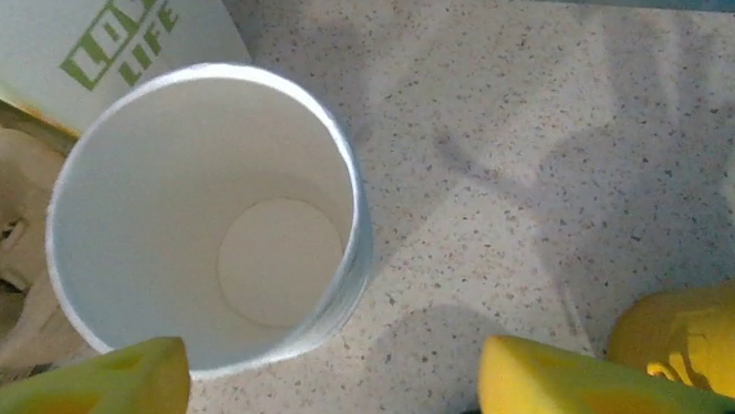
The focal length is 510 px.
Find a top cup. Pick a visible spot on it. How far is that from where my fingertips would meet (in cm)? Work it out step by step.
Where the fingertips would meet: pixel (333, 361), depth ≈ 9.3 cm
Top cup: pixel (208, 224), depth ≈ 22.6 cm
Ahead = object depth - fingertip depth = 22.6 - 9.3 = 13.3 cm
Right of the fingertips ≈ -5.4 cm
Down from the fingertips ≈ -1.2 cm
Total distance = √(ahead² + right² + down²) = √(13.3² + (-5.4)² + (-1.2)²) = 14.4 cm
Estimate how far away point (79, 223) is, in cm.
15.1
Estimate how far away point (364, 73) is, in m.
0.347
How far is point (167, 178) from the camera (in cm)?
18.6
